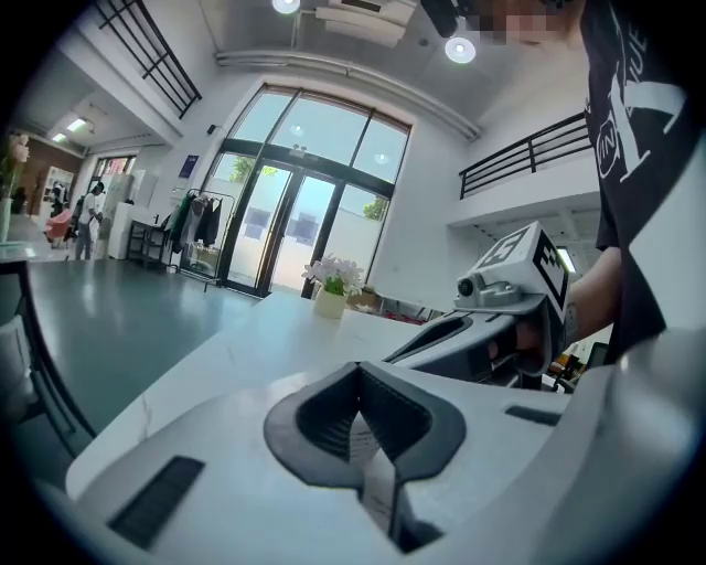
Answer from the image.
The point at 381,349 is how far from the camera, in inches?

Somewhere near 15.7 in.

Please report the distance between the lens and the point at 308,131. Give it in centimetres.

Close to 260.2 cm.

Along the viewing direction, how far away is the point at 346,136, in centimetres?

I'd estimate 273.1 cm.

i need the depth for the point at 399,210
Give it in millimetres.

The camera is 2828 mm from the point at 399,210.

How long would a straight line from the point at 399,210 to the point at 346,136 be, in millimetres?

I get 1897 mm.

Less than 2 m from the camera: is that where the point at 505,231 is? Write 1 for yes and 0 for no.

0

